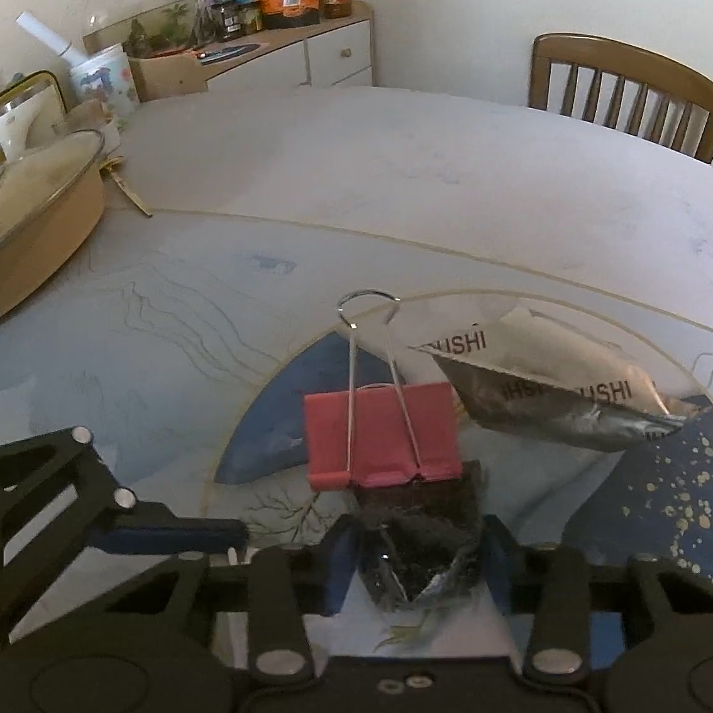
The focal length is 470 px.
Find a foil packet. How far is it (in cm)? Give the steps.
Pixel: (526, 373)
Endpoints: (531, 437), (581, 333)
Apparent size = √((581 − 531)² + (437 − 333)²) = 115 px
Physical size ≈ 3.9 cm
Depth = focal length × physical size ÷ apparent size = 470 × 3.9 ÷ 115 = 15.9 cm
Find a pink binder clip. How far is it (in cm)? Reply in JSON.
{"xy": [380, 435], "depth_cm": 14.6}
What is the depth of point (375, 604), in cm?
15.4
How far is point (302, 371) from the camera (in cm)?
21.4
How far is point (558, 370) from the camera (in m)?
0.145
